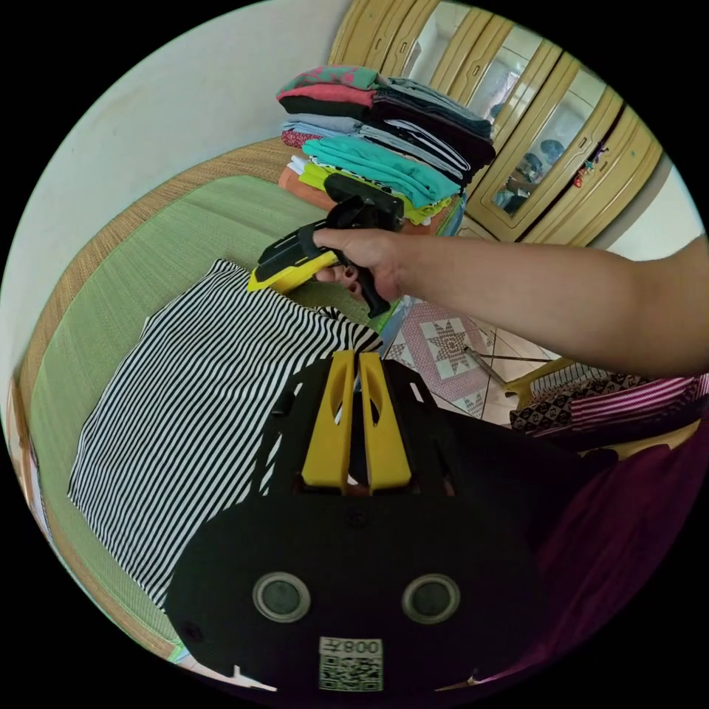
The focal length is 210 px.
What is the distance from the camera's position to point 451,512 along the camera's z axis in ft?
0.15

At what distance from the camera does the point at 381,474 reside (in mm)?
63

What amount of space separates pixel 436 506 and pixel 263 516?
4.9 cm

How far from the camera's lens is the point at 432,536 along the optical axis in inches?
1.63

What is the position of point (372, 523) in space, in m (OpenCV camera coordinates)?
(0.004, 0.044, 0.045)

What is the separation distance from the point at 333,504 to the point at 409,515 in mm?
22

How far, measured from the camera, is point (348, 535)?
4.3 centimetres

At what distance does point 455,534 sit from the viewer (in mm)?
41

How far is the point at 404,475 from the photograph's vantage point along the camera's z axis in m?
0.06

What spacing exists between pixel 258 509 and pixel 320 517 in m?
0.02

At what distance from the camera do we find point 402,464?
2.59 inches

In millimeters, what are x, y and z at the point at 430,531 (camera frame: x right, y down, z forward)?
(20, 47, 42)

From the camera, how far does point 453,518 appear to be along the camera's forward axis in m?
0.04

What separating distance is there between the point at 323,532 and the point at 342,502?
10 mm

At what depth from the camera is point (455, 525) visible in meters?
0.04

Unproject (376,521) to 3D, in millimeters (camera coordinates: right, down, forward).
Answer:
(5, 44, 46)
